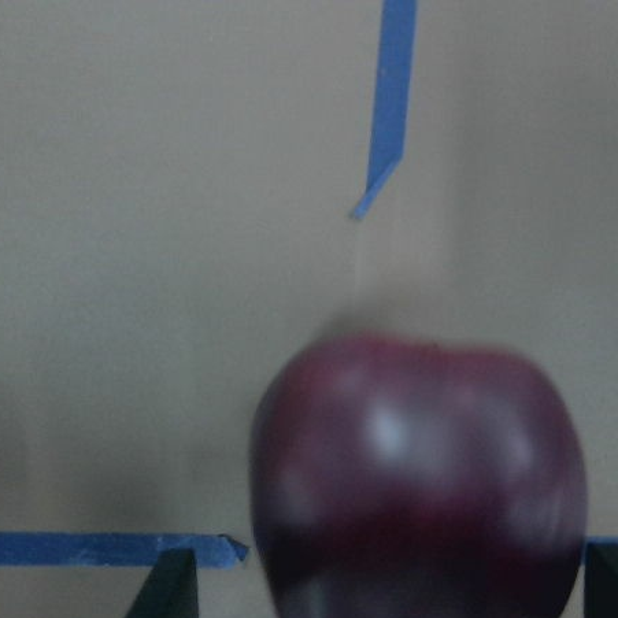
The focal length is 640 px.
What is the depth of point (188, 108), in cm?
16.2
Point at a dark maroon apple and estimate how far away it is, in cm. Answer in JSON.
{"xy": [419, 476], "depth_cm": 14.7}
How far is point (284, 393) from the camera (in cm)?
16.5
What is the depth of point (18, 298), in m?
0.16
